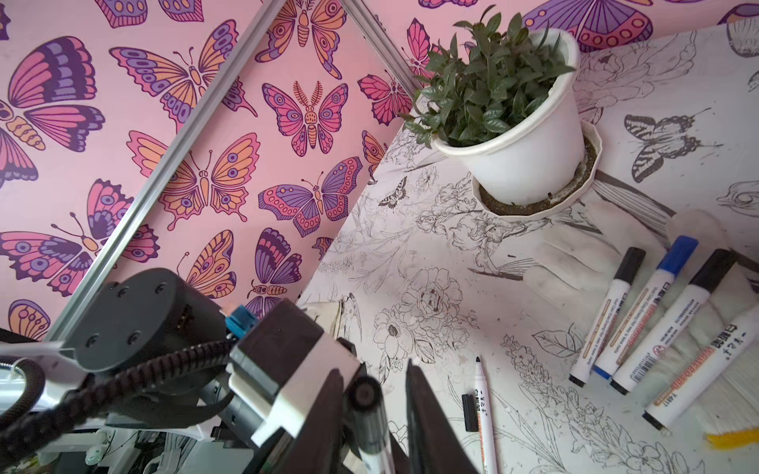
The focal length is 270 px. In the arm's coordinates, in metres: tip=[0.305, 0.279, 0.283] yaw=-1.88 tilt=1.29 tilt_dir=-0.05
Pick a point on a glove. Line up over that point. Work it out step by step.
Glove: at (578, 260)
Where the gripper would land: (572, 450)
Gap right in the image ~ 0.077 m
Gap up in the image ~ 0.155 m
Image right, in the arm's axes = (cos(yaw), sin(yaw)) = (cos(-1.88), sin(-1.88)) = (-0.304, -0.953)
Image up, in the arm's axes = (-sin(yaw), cos(yaw)) = (0.953, -0.304)
Move = gap right * image right + gap up * image up = 0.077 * (-0.304, -0.953) + 0.155 * (0.953, -0.304) = (0.124, -0.121) m
New position = tip + move = (0.305, 0.279) + (0.124, -0.121) = (0.429, 0.158) m
Distance to move = sqrt(0.124**2 + (-0.121)**2) = 0.173 m
Lined up before moving (within 0.02 m)? 0.173 >= 0.02, so no
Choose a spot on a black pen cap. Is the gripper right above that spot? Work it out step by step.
Black pen cap: at (633, 257)
Where the gripper would land: (572, 450)
Gap right in the image ~ 0.116 m
Gap up in the image ~ 0.133 m
Image right, in the arm's axes = (cos(yaw), sin(yaw)) = (cos(-1.88), sin(-1.88)) = (-0.304, -0.953)
Image up, in the arm's axes = (-sin(yaw), cos(yaw)) = (0.953, -0.304)
Move = gap right * image right + gap up * image up = 0.116 * (-0.304, -0.953) + 0.133 * (0.953, -0.304) = (0.091, -0.151) m
New position = tip + move = (0.305, 0.279) + (0.091, -0.151) = (0.396, 0.128) m
Distance to move = sqrt(0.091**2 + (-0.151)**2) = 0.176 m
Lined up (within 0.02 m)? 0.176 >= 0.02, so no
